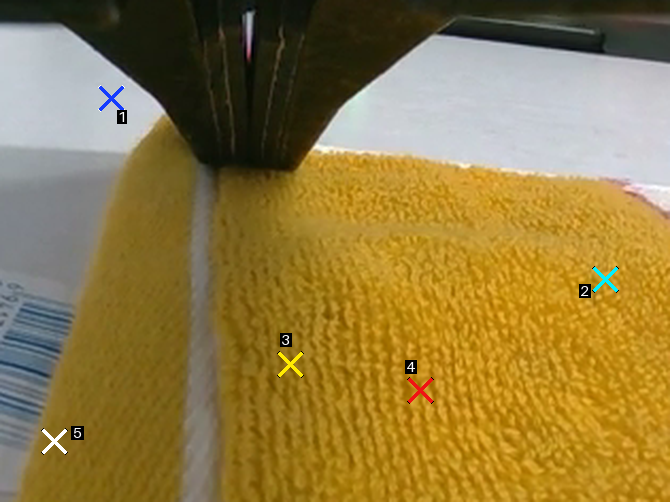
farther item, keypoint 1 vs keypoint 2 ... Keypoint 1
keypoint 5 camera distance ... 0.068 m
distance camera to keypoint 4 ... 0.082 m
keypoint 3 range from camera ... 0.080 m
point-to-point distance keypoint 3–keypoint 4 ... 0.013 m
